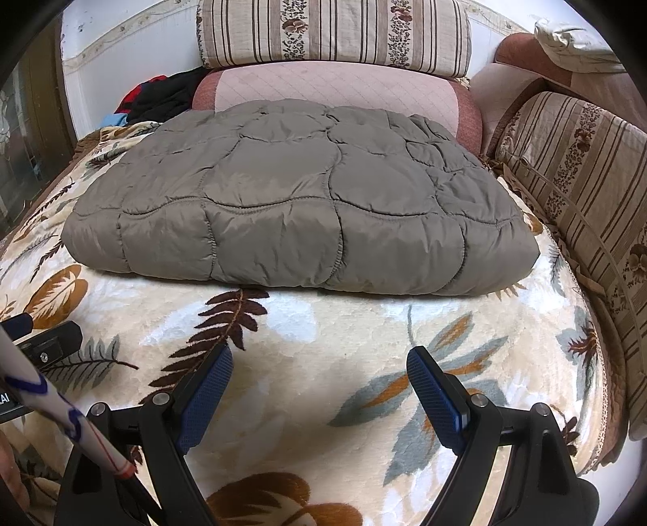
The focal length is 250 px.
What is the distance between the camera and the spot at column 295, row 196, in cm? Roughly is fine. It's roughly 17 centimetres from the lens.
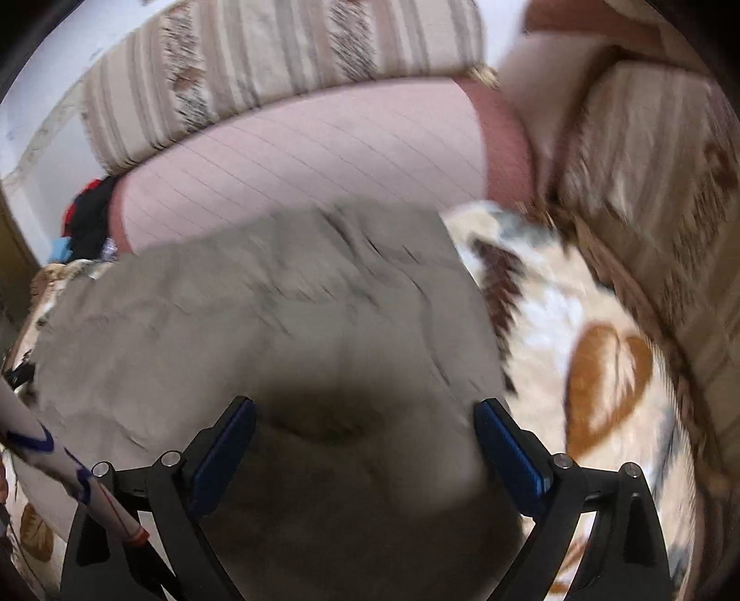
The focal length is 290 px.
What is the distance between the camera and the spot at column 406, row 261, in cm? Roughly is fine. It's roughly 17 centimetres from the lens.
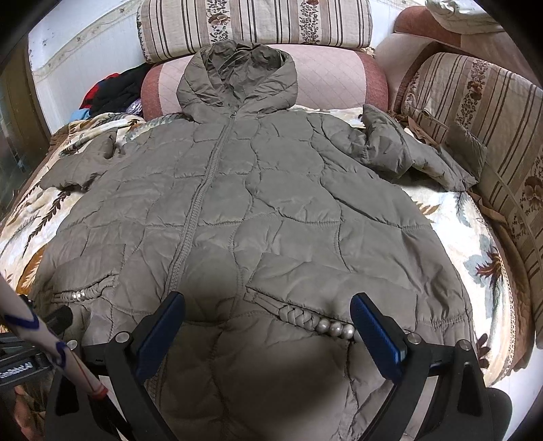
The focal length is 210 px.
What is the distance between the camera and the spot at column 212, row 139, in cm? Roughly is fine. It's roughly 32 centimetres from the lens.
